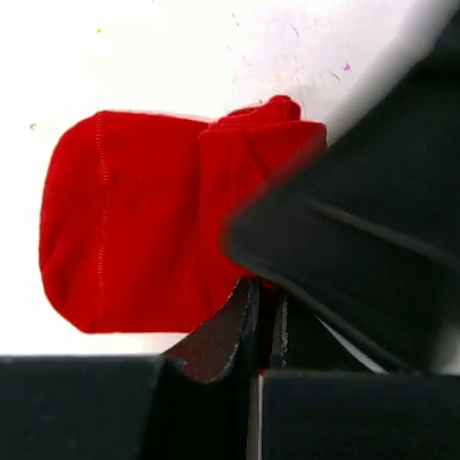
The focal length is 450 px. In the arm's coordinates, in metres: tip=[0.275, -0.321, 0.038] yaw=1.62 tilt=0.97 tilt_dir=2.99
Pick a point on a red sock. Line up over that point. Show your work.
Red sock: at (142, 192)
Spot straight below the gripper: (275, 282)
Error right in the picture ≈ -0.045 m
Error up in the picture ≈ 0.030 m
Picture right, in the arm's axes = (cos(yaw), sin(yaw)) = (cos(1.62), sin(1.62)) = (-0.049, 0.999)
Picture up, in the arm's axes = (-sin(yaw), cos(yaw)) = (-0.999, -0.049)
Move = error right × picture right + error up × picture up = -0.045 × (-0.049, 0.999) + 0.030 × (-0.999, -0.049) = (-0.028, -0.046) m
Goal = tip + move = (0.275, -0.321) + (-0.028, -0.046) = (0.247, -0.367) m
Distance to move = √((-0.028)² + (-0.046)²) = 0.054 m
Lined up already (within 0.02 m)? 0.054 ≥ 0.02, so no
